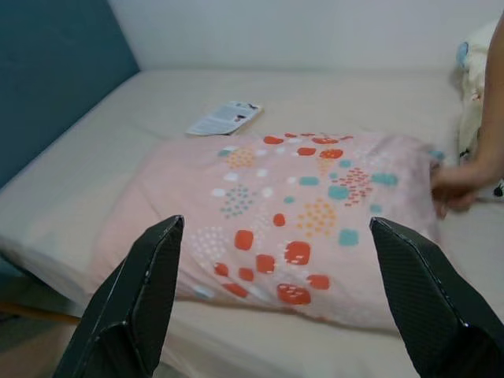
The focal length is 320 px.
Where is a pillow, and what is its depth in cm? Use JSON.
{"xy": [277, 209], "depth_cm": 48.3}
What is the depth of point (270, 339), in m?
0.493
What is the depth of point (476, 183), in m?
0.512
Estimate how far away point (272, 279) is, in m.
0.452
